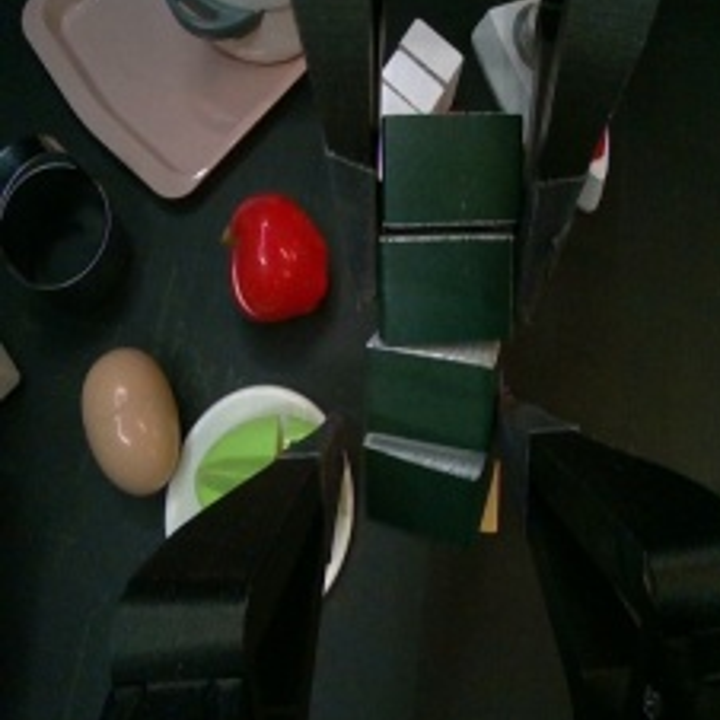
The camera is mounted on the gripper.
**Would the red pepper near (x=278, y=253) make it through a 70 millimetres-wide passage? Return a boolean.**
True

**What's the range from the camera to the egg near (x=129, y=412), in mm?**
The egg near (x=129, y=412) sits about 245 millimetres away.

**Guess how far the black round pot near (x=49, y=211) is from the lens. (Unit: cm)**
Somewhere near 29.0 centimetres.

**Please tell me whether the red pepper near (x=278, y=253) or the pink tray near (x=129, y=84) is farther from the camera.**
Looks like the pink tray.

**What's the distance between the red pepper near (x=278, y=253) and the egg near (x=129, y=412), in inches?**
Straight line: 3.8 inches.

